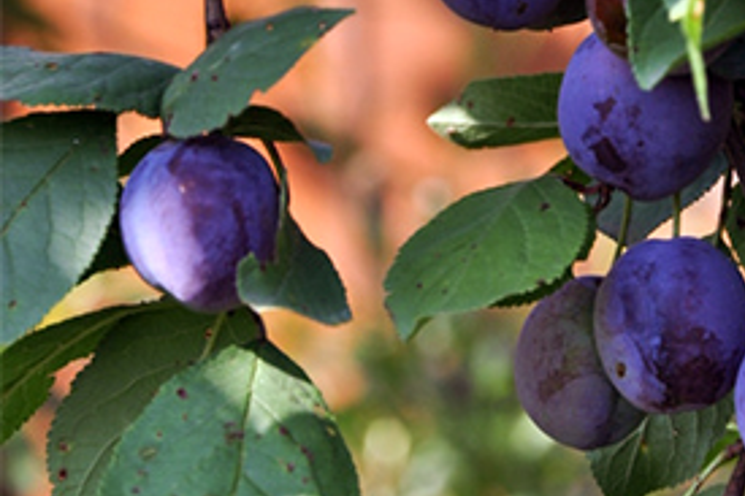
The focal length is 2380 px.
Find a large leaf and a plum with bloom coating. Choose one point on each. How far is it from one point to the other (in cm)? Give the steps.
Large leaf: pixel (234, 494), depth ≈ 46.7 cm
Plum with bloom coating: pixel (199, 218), depth ≈ 47.5 cm
Gap in the image plane ≈ 5.5 cm
Depth gap = 47.5 − 46.7 = 0.8 cm
Straight-line distance = √(gap in the image plane² + depth gap²) = √(5.5² + 0.8²) = 5.6 cm
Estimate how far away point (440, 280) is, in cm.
48.6
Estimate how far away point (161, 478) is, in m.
0.46
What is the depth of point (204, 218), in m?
0.47
